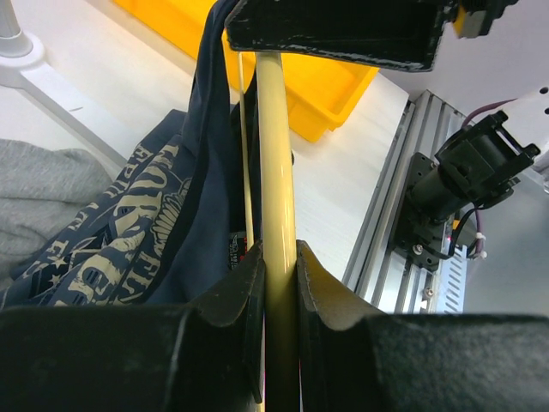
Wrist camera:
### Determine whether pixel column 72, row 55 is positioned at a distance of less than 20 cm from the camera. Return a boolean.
false

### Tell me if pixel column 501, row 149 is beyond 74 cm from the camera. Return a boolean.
false

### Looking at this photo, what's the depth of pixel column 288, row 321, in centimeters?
10.4 cm

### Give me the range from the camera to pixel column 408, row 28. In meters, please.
0.121 m

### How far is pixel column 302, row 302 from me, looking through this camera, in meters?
0.085 m

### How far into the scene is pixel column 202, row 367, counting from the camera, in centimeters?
4.5 cm

